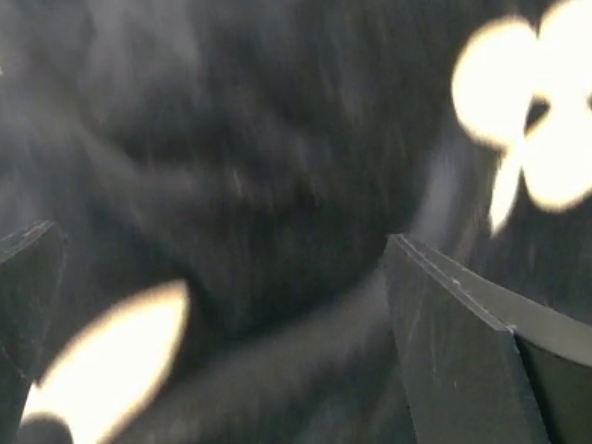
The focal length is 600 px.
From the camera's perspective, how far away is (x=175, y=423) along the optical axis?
0.873 feet

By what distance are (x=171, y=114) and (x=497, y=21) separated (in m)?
0.151

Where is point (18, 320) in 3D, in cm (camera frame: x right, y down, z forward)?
(-5.8, 2.1, 12.2)

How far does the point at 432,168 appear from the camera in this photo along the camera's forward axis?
274 millimetres

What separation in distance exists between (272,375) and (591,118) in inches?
7.67

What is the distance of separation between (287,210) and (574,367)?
0.191m

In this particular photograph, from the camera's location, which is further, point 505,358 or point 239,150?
point 239,150

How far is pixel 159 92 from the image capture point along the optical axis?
23.6 centimetres

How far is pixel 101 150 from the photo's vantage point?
0.239 meters

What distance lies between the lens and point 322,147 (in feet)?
0.836

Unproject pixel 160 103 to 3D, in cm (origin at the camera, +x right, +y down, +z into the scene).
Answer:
(-5.5, -4.9, 23.7)

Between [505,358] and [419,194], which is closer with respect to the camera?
[505,358]

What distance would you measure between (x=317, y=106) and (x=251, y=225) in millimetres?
58

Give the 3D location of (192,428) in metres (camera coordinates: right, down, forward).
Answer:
(-0.046, 0.091, 0.268)

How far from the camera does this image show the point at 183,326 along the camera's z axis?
0.260m

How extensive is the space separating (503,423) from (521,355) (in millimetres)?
12

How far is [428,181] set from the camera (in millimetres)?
273

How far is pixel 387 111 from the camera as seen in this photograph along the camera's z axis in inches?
10.24

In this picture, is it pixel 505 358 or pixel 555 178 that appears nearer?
pixel 505 358

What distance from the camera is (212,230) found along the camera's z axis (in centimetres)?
25.1
